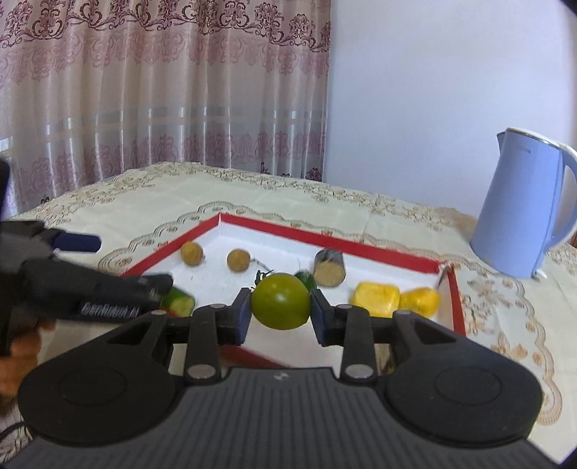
Operator: Can you tell if the spot at pixel column 274, row 11 is more than 1600 mm away from the camera?
Robot: no
Operator: Which sits closer to the camera, the spot at pixel column 371, row 76 or the spot at pixel column 195, row 381, in this frame?
Robot: spot at pixel column 195, row 381
Operator: If you measured straight from the spot at pixel column 195, row 381 to the spot at pixel column 404, row 195 with a ruler, what would you get, in millimetres? Just the number.
Robot: 1243
Operator: What is the direct line distance between the spot at pixel column 340, row 202 and the spot at pixel column 274, row 11, in millimetres? Just the number.
Robot: 1030
Operator: What's the distance from my viewpoint to the spot at pixel column 319, row 66, in millimetres? Just the number.
Robot: 1190
